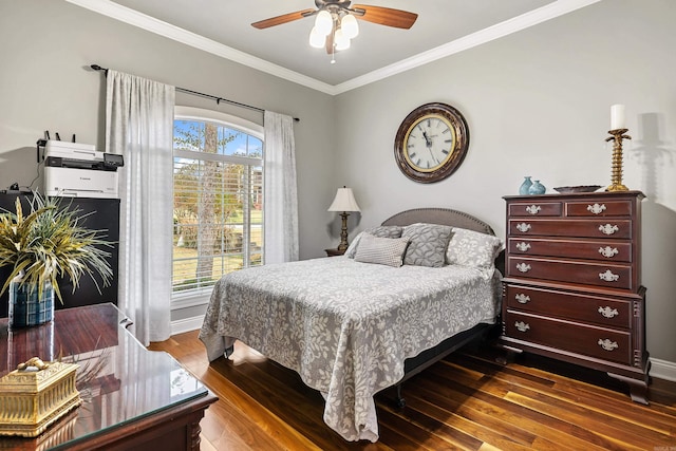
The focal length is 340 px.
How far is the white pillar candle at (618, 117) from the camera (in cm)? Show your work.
Edges: (616, 104), (617, 129)
Real size ≈ 18.2 cm
Size in the image = √((617 - 616)² + (129 - 104)²) = 25 px
Depth = focal length · real size / size in the image = 340 · 18.2 / 25 = 247.5 cm
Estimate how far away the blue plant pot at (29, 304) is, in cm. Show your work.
Edges: (25, 282), (25, 327)
Real size ≈ 17.3 cm
Size in the image = 327 - 282 = 45 px
Depth = focal length · real size / size in the image = 340 · 17.3 / 45 = 130.7 cm
